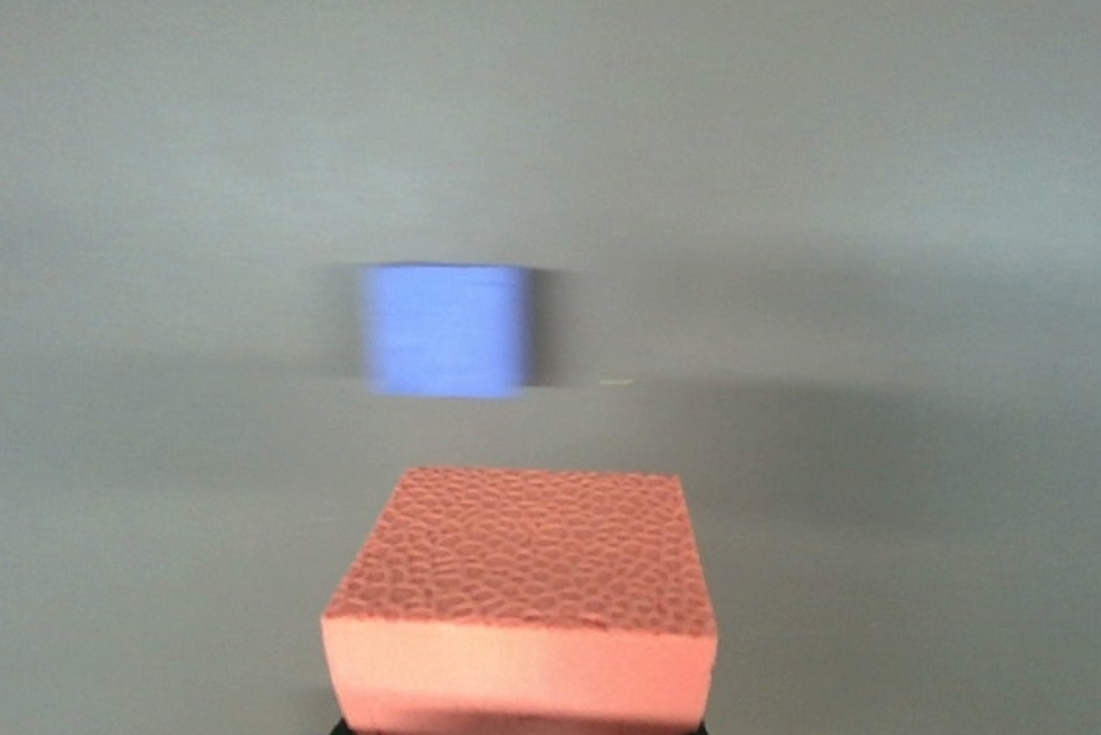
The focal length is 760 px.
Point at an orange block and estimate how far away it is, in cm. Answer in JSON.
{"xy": [519, 626], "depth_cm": 11.2}
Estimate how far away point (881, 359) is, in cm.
39.2
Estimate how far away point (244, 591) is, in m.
0.44
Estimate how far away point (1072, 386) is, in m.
0.39
